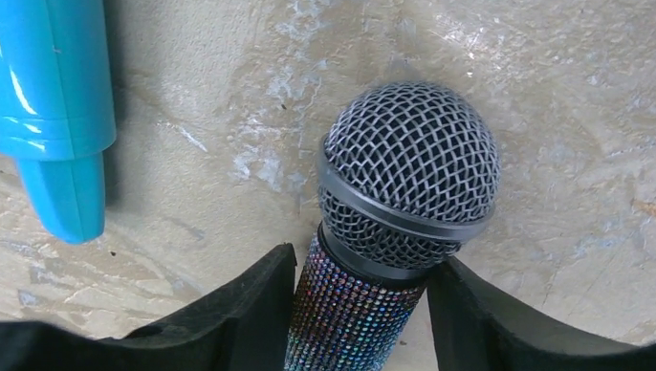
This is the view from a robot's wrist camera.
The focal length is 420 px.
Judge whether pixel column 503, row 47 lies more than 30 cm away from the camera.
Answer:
no
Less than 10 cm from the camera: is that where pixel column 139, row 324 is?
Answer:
no
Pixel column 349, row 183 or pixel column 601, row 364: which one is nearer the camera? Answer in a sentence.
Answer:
The closer one is pixel column 601, row 364.
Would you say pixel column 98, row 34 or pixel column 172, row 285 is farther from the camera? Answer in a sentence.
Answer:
Pixel column 172, row 285 is more distant.
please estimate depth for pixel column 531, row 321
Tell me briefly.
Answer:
Estimated at 8 cm.
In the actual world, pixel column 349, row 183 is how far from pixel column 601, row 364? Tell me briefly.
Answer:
Roughly 7 cm in a straight line.
